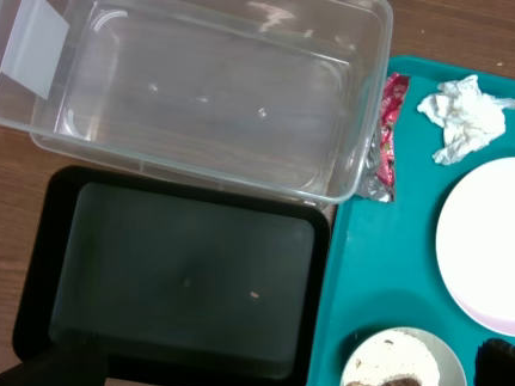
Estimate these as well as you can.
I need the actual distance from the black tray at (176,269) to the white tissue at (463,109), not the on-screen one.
0.339 metres
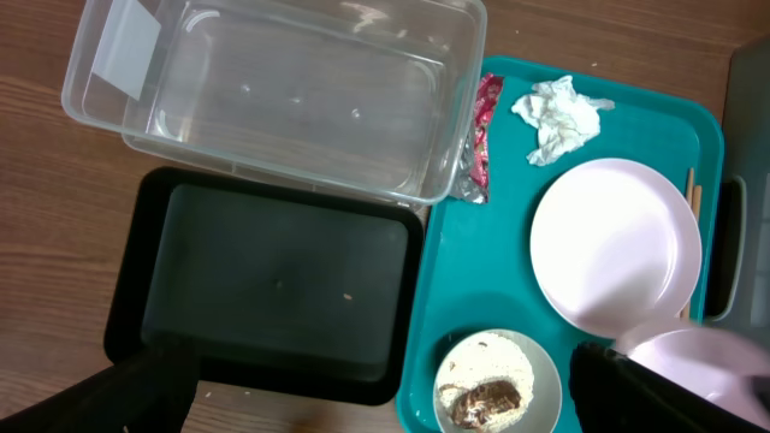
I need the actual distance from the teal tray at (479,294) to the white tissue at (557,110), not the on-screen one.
0.208 metres
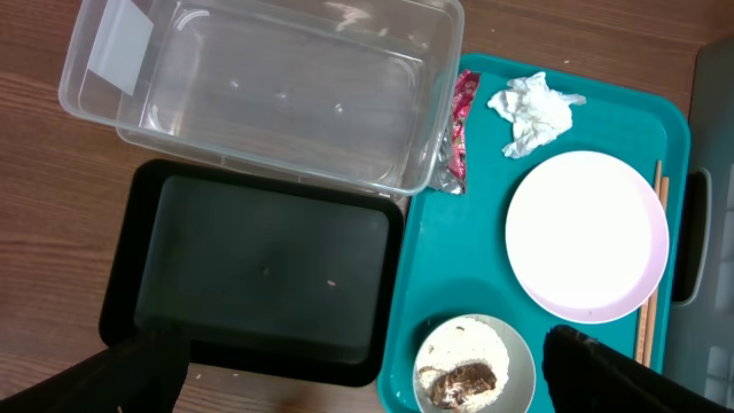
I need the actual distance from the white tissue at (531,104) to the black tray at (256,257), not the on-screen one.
0.339 metres
